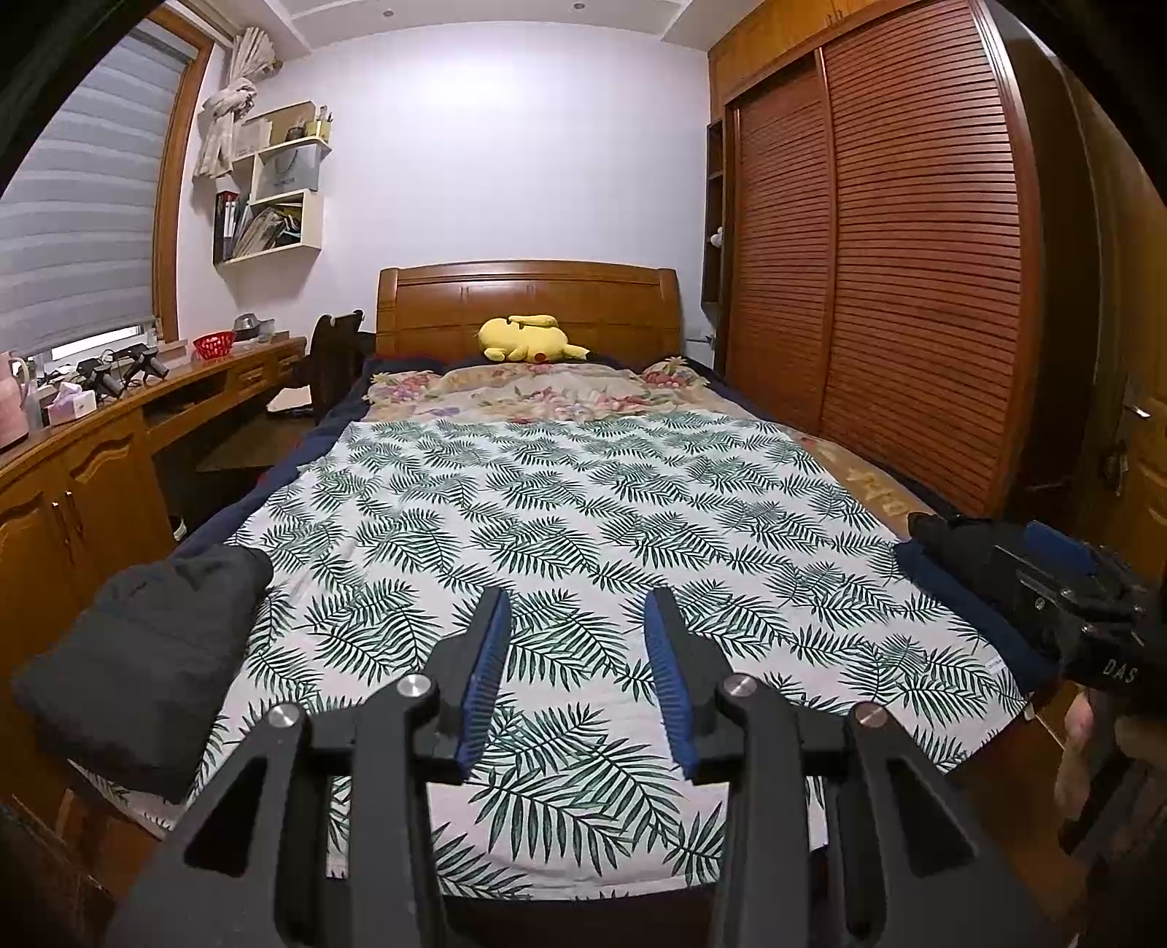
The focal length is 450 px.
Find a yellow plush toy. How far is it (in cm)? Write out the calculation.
Location: (516, 337)
Edge pixels: (478, 339), (567, 339)
Apparent size = 567 - 478 = 89 px
Real size ~ 37.8 cm
Distance = focal length * real size / apparent size = 450 * 37.8 / 89 = 191.1 cm
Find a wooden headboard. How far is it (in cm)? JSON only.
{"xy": [618, 311], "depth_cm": 201.6}
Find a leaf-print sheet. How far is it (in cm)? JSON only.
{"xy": [386, 541], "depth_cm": 63.1}
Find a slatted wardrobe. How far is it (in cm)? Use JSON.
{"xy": [901, 317], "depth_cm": 84.4}
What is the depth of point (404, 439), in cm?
110.3
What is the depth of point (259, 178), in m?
1.324
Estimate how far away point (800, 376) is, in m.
1.327
